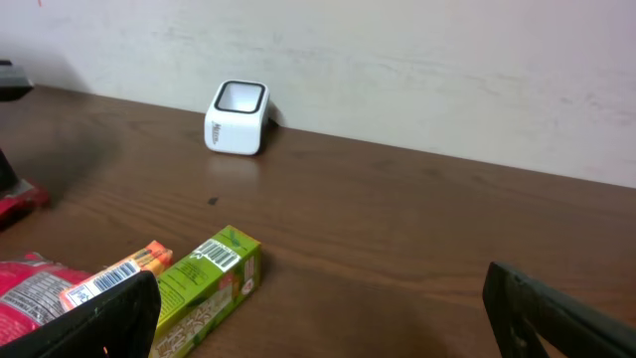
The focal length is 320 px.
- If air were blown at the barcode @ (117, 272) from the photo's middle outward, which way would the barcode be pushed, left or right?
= left
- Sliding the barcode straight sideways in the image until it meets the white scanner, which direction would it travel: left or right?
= right
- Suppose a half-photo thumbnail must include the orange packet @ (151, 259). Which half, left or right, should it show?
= left
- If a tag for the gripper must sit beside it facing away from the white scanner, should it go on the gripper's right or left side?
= right
